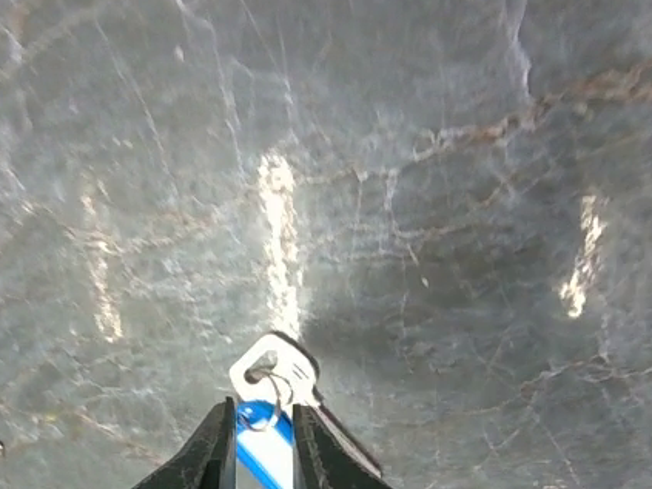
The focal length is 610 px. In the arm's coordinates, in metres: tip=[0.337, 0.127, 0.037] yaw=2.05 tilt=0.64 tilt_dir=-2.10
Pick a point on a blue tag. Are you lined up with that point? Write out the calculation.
Blue tag: pixel (265, 448)
Spot straight below the gripper: (300, 375)
Error right in the picture ≈ -0.011 m
Error up in the picture ≈ -0.025 m
Picture right, in the arm's axes = (cos(yaw), sin(yaw)) = (cos(2.05), sin(2.05)) = (-0.461, 0.887)
Picture up, in the arm's axes = (-sin(yaw), cos(yaw)) = (-0.887, -0.461)
Move = error right * picture right + error up * picture up = -0.011 * (-0.461, 0.887) + (-0.025) * (-0.887, -0.461) = (0.027, 0.002) m
Goal = tip + move = (0.337, 0.127) + (0.027, 0.002) = (0.364, 0.129) m
Length of the move = sqrt(0.027^2 + 0.002^2) = 0.027 m
Lined up (within 0.02 m)? 0.027 >= 0.02, so no
